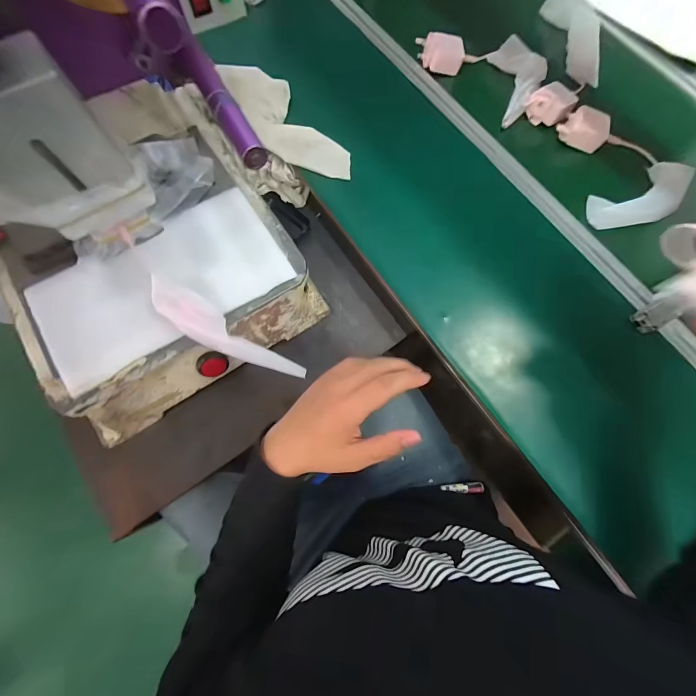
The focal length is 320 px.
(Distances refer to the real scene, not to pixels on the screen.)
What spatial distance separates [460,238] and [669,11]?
734 mm

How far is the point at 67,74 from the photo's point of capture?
34.8 centimetres

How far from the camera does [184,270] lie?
44.1 cm

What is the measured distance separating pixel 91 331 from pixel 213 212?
0.810 ft

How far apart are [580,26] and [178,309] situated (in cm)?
93.6

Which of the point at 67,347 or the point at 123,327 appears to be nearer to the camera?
the point at 67,347

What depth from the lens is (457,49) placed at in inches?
24.48

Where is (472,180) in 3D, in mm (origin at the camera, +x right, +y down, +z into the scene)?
(290, -391, 753)

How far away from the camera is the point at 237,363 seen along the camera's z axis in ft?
1.666

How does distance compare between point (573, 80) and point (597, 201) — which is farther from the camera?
point (573, 80)

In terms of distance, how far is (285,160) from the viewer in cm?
57.9

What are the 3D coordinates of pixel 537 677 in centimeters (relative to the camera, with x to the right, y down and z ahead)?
(20.1, 35.1, 34.3)

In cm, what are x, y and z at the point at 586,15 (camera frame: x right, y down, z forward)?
(47.4, -66.2, 64.2)

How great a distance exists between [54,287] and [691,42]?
1.387 meters

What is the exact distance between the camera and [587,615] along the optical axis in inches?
13.83

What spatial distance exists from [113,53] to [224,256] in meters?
0.250

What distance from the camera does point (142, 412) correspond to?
1.572ft

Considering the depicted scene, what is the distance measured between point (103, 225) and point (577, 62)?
0.891m

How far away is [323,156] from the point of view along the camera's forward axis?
589mm

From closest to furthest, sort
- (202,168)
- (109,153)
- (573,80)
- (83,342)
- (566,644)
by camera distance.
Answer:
(566,644) → (109,153) → (83,342) → (202,168) → (573,80)

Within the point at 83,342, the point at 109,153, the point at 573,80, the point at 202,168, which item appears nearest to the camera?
the point at 109,153

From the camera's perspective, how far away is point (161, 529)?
1520 millimetres

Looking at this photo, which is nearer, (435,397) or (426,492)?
(426,492)
